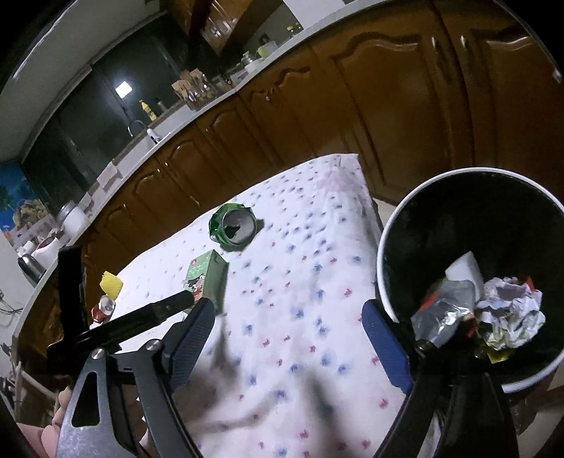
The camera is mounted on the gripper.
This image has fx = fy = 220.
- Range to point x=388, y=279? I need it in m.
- 0.15 metres, roughly.
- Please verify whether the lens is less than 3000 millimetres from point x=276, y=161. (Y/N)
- Y
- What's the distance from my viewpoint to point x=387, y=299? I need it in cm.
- That's 13 centimetres.
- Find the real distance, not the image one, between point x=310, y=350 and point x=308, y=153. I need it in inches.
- roughly 46 inches
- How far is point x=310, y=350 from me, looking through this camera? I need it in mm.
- I'd say 158 millimetres.
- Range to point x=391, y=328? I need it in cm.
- 8 centimetres.
